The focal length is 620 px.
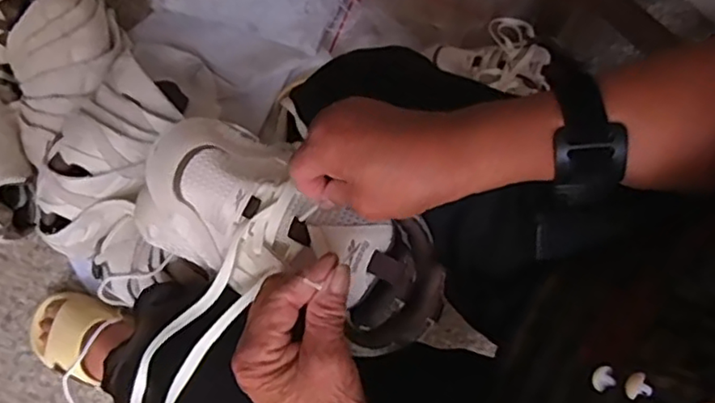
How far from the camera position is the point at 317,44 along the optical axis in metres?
0.94

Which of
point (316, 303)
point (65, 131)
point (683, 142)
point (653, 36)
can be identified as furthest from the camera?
point (65, 131)

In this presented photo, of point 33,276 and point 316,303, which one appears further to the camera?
point 33,276

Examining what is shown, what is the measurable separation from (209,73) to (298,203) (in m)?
0.60

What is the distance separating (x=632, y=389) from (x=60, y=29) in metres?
0.86

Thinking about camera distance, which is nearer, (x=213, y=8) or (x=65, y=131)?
(x=65, y=131)

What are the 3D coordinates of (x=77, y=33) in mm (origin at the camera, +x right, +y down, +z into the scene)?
(-387, -232, 852)

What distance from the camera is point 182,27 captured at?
940 mm

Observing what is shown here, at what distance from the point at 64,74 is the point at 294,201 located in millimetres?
587

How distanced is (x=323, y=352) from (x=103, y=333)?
555 millimetres

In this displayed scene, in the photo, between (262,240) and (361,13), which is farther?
(361,13)

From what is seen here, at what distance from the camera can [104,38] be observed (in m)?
0.88

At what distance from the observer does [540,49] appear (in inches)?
30.54

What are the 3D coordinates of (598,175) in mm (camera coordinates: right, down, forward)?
(128, -14, 329)

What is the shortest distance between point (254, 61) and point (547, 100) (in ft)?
2.24

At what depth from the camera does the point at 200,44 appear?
3.096 feet

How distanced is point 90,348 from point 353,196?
58.0cm

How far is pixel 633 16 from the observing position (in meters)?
0.67

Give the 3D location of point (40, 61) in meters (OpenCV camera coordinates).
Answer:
(-0.436, -0.193, 0.849)

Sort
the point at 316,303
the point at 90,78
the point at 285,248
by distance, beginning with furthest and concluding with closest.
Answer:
1. the point at 90,78
2. the point at 285,248
3. the point at 316,303

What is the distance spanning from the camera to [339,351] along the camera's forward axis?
338 millimetres

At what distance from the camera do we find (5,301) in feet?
2.91

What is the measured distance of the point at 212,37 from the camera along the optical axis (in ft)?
3.10
